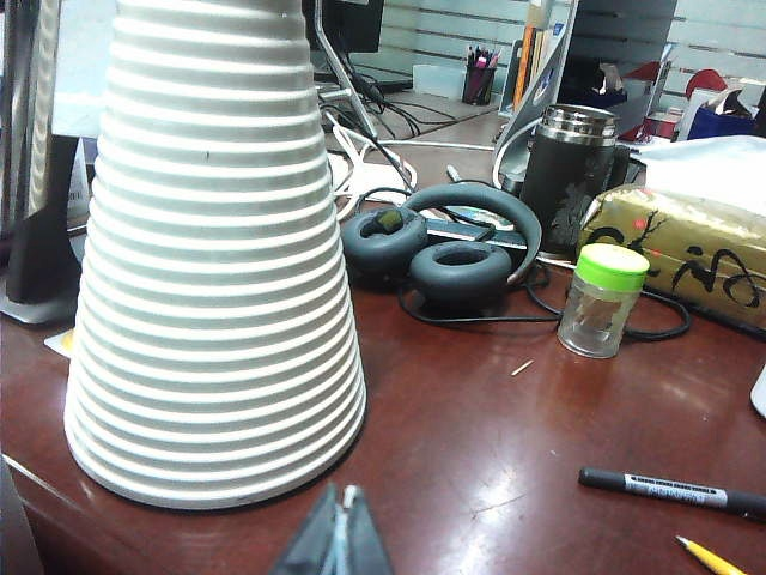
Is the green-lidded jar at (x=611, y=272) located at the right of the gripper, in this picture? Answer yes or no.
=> yes
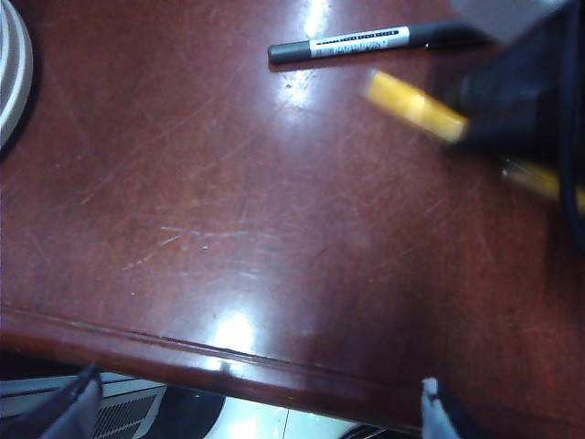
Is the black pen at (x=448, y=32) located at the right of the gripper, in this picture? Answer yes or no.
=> yes
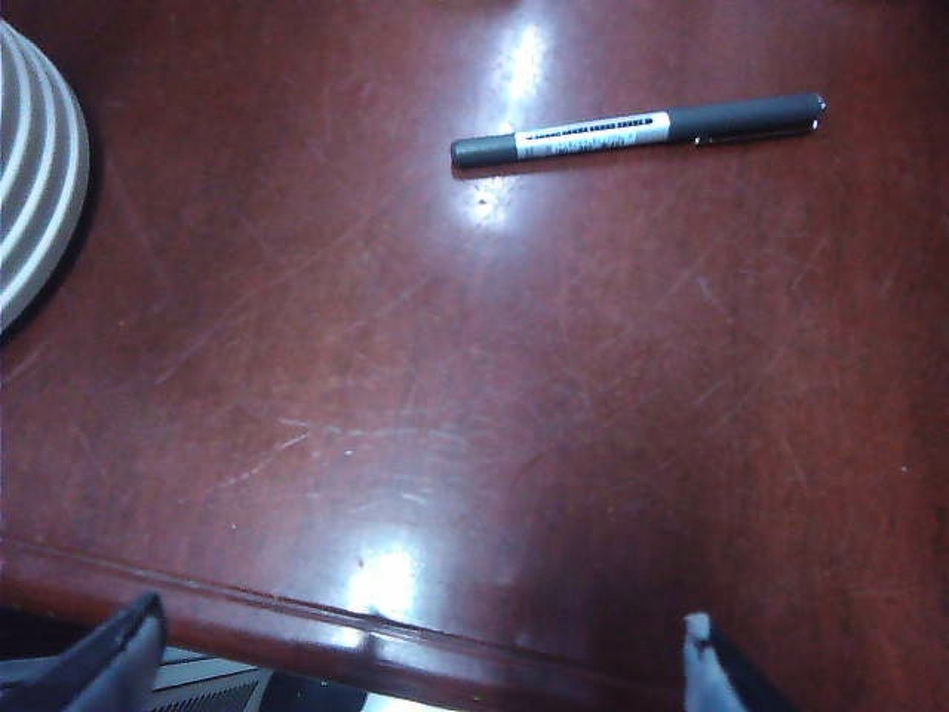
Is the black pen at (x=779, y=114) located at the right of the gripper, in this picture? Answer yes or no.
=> yes
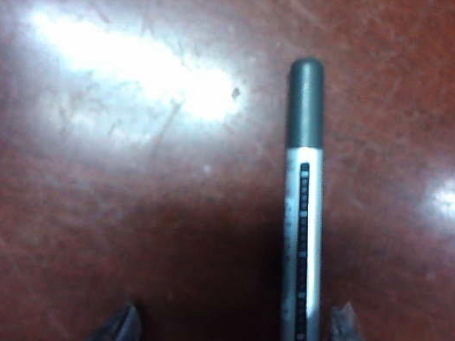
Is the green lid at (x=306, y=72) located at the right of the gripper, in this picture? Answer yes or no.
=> yes
